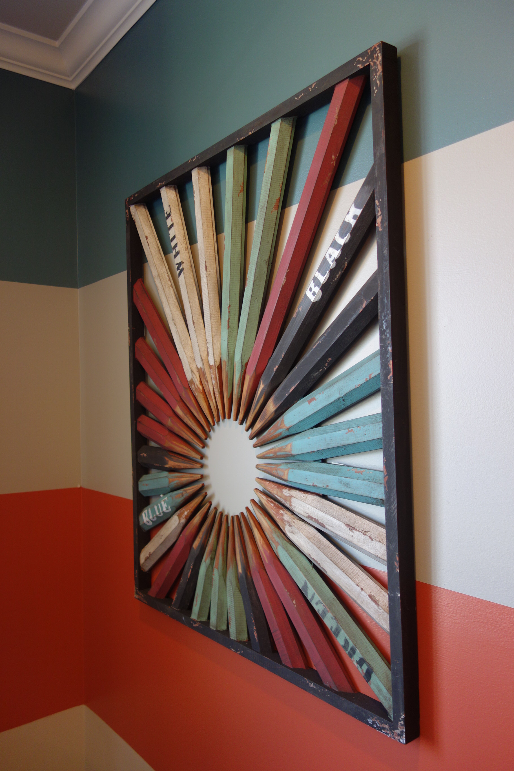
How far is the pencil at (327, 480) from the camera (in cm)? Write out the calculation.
Edge pixels: (256, 466), (384, 488)
Actual size across the line of sight ≈ 21.1 cm
Size in pixels = sqrt((384 - 256)^2 + (488 - 466)^2) = 130 px
Focal length ≈ 600 px
Distance = focal length * actual size / size in pixels = 600 * 21.1 / 130 = 97.4 cm
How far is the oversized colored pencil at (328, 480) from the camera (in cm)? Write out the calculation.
Edge pixels: (256, 467), (384, 488)
Actual size across the line of sight ≈ 21.0 cm
Size in pixels = sqrt((384 - 256)^2 + (488 - 467)^2) = 130 px
Distance = focal length * actual size / size in pixels = 600 * 21.0 / 130 = 96.9 cm
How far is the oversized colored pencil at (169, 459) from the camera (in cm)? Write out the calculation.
Edge pixels: (137, 455), (202, 465)
Actual size across the line of sight ≈ 14.7 cm
Size in pixels = sqrt((202 - 137)^2 + (465 - 455)^2) = 66 px
Distance = focal length * actual size / size in pixels = 600 * 14.7 / 66 = 133.6 cm
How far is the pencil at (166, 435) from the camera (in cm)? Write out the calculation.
Edge pixels: (137, 420), (202, 459)
Actual size across the line of sight ≈ 17.0 cm
Size in pixels = sqrt((202 - 137)^2 + (459 - 420)^2) = 76 px
Distance = focal length * actual size / size in pixels = 600 * 17.0 / 76 = 134.2 cm
